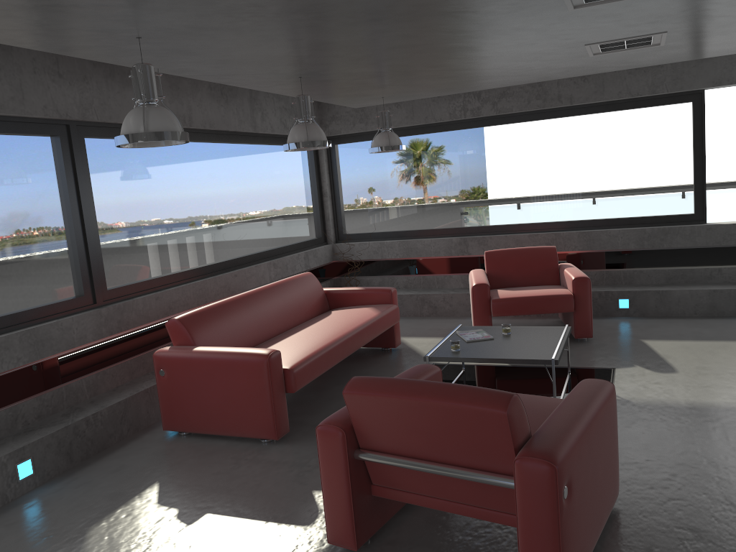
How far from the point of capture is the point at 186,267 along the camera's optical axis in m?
6.32

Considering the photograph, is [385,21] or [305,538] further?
[385,21]

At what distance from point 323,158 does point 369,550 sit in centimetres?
649

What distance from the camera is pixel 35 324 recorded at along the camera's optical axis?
15.2ft

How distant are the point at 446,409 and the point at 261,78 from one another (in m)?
3.32

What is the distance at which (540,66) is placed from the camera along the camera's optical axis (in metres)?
5.59

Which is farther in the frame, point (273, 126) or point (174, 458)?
point (273, 126)

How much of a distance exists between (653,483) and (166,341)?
4.15 metres

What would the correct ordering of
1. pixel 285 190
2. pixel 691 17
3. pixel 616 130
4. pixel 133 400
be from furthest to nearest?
pixel 285 190 > pixel 616 130 > pixel 133 400 > pixel 691 17

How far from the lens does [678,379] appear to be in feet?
16.7

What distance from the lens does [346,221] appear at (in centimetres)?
908

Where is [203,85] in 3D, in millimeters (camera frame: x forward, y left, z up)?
(6402, 1657, 1909)

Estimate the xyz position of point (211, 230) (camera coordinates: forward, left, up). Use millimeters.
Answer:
(6714, 1647, 481)

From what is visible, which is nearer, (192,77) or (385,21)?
(385,21)

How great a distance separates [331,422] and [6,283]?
9.52 ft

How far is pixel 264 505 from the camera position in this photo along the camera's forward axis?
365 cm

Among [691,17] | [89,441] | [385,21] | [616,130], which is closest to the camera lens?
[385,21]

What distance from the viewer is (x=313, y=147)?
5271 mm

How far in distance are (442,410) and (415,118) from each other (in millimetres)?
6175

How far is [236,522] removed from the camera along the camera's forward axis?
3.49m

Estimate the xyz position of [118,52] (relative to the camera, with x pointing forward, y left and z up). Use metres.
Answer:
(3.67, 1.44, 1.29)

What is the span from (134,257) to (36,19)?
2.99 metres

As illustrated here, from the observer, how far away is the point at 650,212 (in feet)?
24.7
